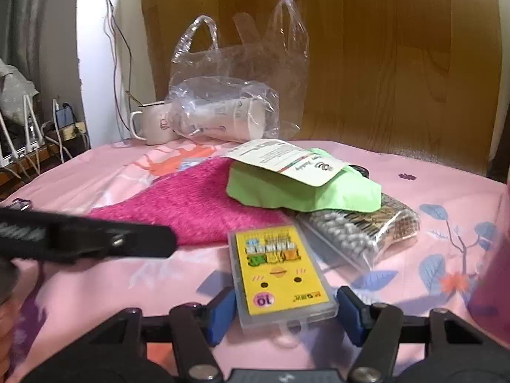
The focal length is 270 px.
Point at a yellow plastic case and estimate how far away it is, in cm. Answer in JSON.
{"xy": [281, 275], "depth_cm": 15.2}
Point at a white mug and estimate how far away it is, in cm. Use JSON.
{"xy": [153, 122], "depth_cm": 47.0}
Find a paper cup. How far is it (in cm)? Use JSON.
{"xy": [223, 115], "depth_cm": 44.6}
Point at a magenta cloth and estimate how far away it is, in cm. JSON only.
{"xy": [195, 201], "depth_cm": 24.3}
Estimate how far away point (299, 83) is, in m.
0.453
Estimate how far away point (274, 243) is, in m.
0.174
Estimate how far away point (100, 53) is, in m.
0.515
